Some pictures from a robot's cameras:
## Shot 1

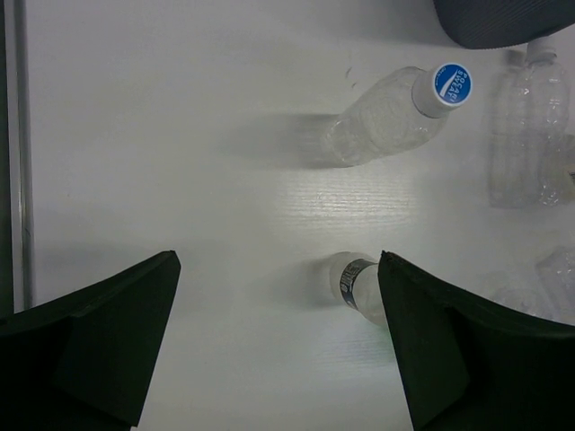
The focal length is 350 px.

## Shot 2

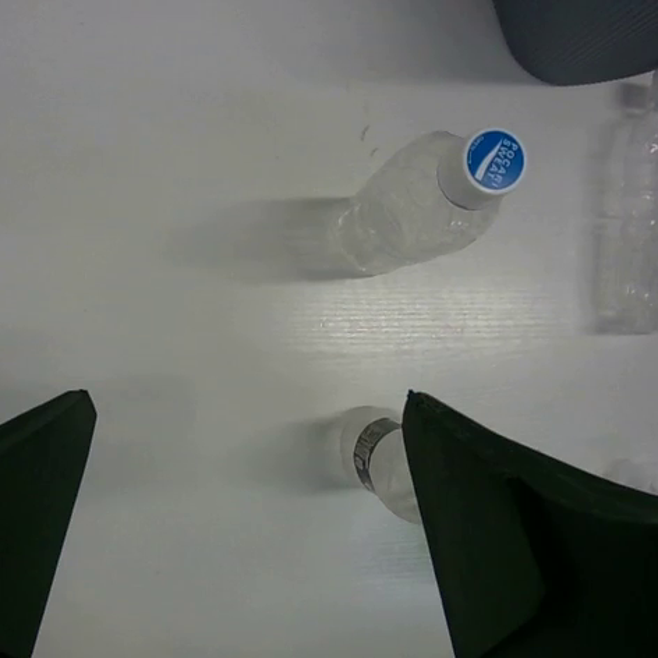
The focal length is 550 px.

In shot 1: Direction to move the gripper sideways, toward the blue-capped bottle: right.
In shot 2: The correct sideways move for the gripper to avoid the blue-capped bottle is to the left.
